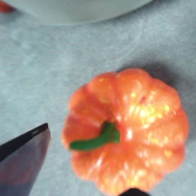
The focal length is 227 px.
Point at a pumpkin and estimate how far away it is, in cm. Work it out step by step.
Position in the image: (126, 129)
Opposite edges: (63, 142), (188, 121)
Size in pixels = √((188 − 63)² + (142 − 121)²) = 127 px
Physical size ≈ 7.9 cm
Depth = focal length × physical size ÷ size in pixels = 227 × 7.9 ÷ 127 = 14.1 cm
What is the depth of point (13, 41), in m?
0.196
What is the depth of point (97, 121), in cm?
13.7
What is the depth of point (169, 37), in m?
0.181
